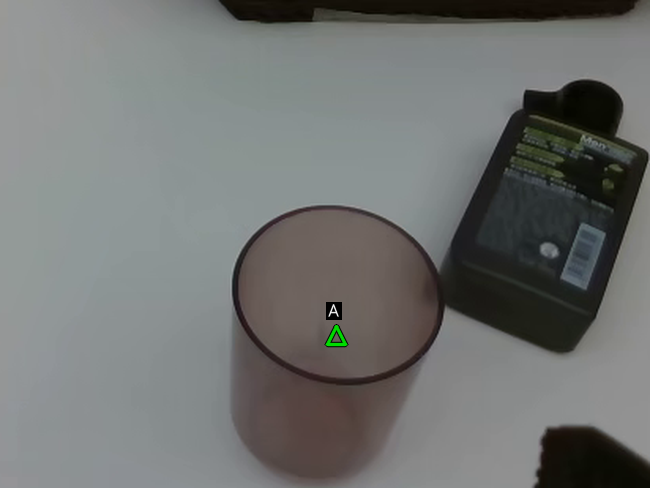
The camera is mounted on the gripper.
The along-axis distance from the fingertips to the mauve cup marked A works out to 8.5 inches.
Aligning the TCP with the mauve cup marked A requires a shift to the right.
